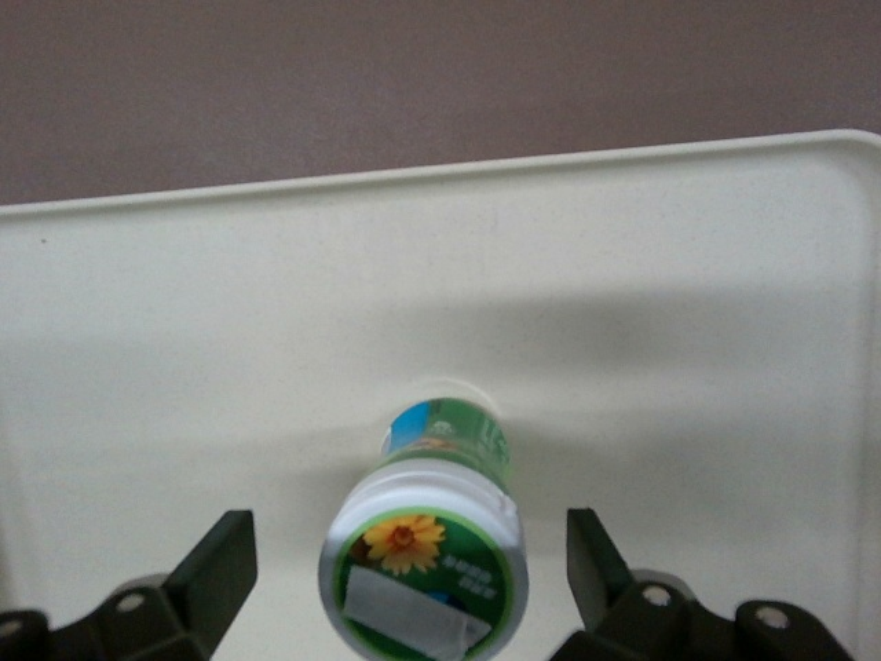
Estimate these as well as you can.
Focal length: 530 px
> How far forward until the jaws are level with the cream tray located at x=248, y=316 in centimetres? Leave out the unit.
6.4
> tell me up or down in the wrist image to point at the cream tray located at x=248, y=316
up
> Must the jaws be moved left so they line up with the cream tray located at x=248, y=316? Return a boolean.
true
> Could you work out how far sideways the hand has to go to line up with the green gum located at x=428, y=544 in centimetres? Leave out the unit. Count right as positive.
+0.5
